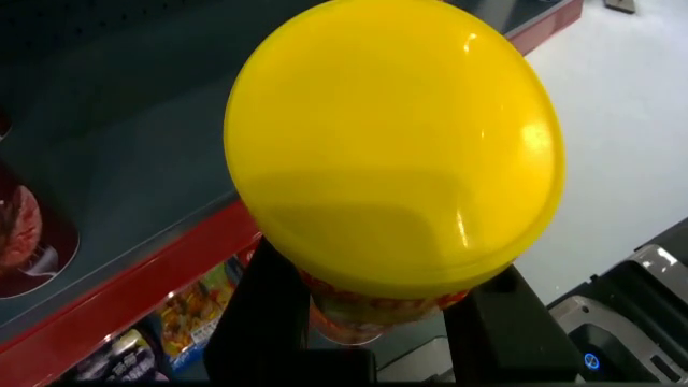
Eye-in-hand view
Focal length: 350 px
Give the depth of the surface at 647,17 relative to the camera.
About 245.4 centimetres.
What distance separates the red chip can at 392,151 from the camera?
About 6.3 centimetres.
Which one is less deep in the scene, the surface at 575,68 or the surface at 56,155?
The surface at 56,155.
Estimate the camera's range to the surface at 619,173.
About 174.1 centimetres.
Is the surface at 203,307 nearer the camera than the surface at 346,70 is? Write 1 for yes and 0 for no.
0
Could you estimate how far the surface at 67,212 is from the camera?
About 25.5 centimetres.
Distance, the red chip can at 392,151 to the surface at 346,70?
About 1.9 centimetres.
